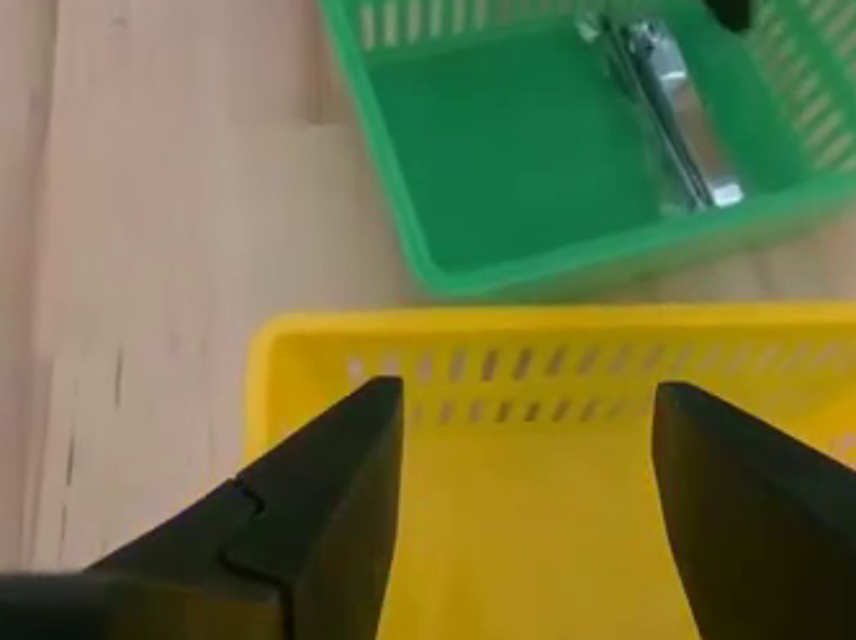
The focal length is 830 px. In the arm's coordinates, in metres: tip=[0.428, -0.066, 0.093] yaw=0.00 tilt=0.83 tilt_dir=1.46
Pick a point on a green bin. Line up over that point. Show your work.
Green bin: at (499, 186)
Going straight down, the gripper lands at: (461, 530)
Error right in the image ≈ 0.011 m
Error up in the image ≈ 0.095 m
Image right, in the arm's axes = (cos(yaw), sin(yaw)) = (cos(0.00), sin(0.00)) = (1.000, 0.000)
Image up, in the arm's axes = (-sin(yaw), cos(yaw)) = (0.000, 1.000)
Move = error right × image right + error up × image up = 0.011 × (1.000, 0.000) + 0.095 × (0.000, 1.000) = (0.011, 0.095) m
New position = tip + move = (0.428, -0.066) + (0.011, 0.095) = (0.439, 0.029) m
Length of the move = √(0.011² + 0.095²) = 0.096 m
Lined up before moving (within 0.02 m)? 0.096 ≥ 0.02, so no
